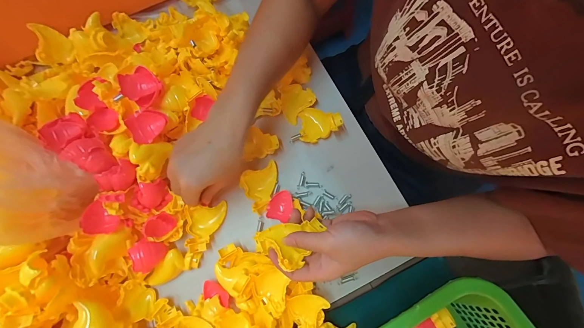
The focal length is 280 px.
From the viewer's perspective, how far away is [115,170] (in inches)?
13.58

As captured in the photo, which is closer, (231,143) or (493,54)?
(493,54)

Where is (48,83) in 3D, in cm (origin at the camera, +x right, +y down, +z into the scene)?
(-35.2, -11.6, 40.0)

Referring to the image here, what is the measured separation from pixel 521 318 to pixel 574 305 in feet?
2.22

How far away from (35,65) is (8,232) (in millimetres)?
334

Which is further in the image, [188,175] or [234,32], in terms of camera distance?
[234,32]

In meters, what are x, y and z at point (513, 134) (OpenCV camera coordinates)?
(0.192, -0.026, 0.240)

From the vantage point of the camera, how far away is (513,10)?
0.683 feet

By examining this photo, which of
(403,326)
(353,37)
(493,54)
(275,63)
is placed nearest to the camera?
(493,54)

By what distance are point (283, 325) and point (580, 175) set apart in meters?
0.34

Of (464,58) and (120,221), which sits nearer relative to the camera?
(464,58)

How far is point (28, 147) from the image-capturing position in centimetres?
31.1

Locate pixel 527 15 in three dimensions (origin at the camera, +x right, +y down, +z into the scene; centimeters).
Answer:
(17.2, -10.9, 20.2)

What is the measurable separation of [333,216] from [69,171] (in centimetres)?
34.1

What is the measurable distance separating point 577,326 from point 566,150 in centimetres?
81.1

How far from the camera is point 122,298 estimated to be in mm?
359

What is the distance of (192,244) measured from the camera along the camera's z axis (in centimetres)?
37.7

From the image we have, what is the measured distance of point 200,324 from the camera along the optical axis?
366 millimetres

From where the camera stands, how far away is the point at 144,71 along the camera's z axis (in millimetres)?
367

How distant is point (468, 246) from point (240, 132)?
0.939 ft

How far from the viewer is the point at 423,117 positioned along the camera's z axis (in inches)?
12.65

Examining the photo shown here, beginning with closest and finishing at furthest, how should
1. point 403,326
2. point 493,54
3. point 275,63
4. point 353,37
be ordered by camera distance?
1. point 493,54
2. point 403,326
3. point 275,63
4. point 353,37

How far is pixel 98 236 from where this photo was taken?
0.34m
